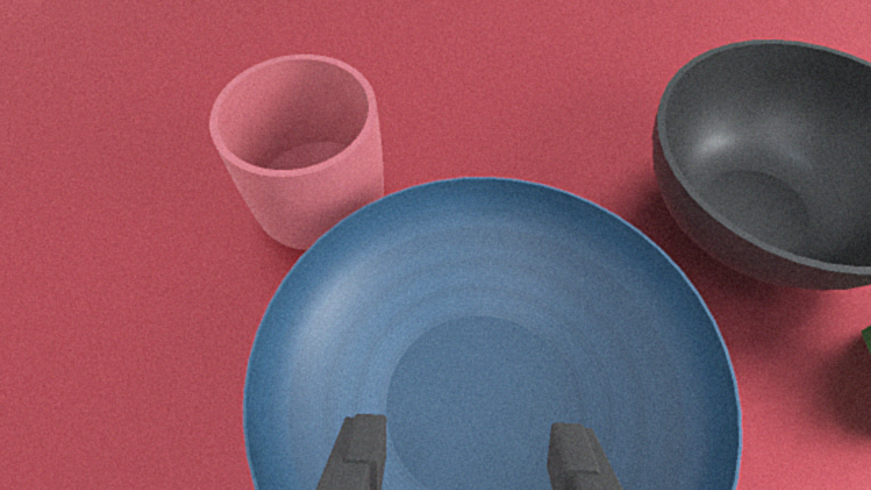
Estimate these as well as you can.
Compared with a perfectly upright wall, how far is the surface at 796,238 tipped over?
88°
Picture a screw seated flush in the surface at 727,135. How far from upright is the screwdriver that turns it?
42°
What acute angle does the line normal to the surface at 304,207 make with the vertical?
89°
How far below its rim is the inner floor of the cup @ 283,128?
53 mm
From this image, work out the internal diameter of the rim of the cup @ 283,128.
62 mm
